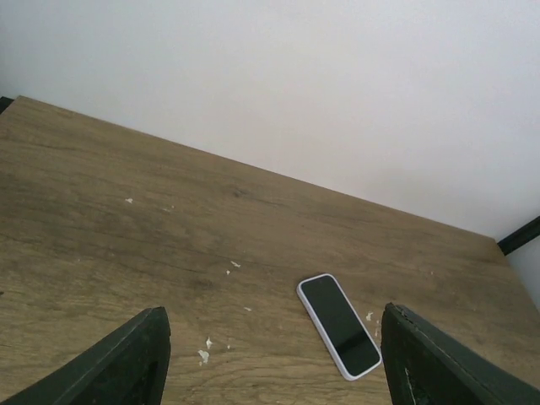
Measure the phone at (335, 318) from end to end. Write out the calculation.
Actual size ~ 15.2 cm
Edges: (312, 277), (366, 372)
Apparent size = sqrt((366 - 312)**2 + (372 - 277)**2) = 109 px
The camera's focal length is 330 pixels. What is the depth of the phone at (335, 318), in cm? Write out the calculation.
Depth = focal length * actual size / apparent size = 330 * 15.2 / 109 = 46.0 cm
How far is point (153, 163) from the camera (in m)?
0.559
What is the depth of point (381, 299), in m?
0.571
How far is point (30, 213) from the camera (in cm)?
41.8
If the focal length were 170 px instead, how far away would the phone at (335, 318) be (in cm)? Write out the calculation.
Depth = focal length * actual size / apparent size = 170 * 15.2 / 109 = 23.7 cm
